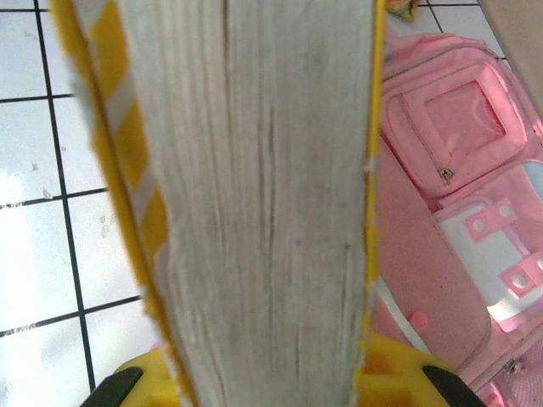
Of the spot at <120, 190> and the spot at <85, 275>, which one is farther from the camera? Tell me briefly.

Probably the spot at <85, 275>.

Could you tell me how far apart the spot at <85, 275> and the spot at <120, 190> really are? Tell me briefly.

Best guess: 10.5 inches.

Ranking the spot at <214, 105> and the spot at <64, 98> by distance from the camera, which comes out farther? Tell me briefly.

The spot at <64, 98>, I'd say.

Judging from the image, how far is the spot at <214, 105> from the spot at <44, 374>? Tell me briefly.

Estimated: 11.5 inches.

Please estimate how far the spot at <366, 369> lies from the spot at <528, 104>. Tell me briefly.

About 17.1 inches apart.

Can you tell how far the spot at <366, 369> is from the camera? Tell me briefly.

Depth: 2.4 inches.

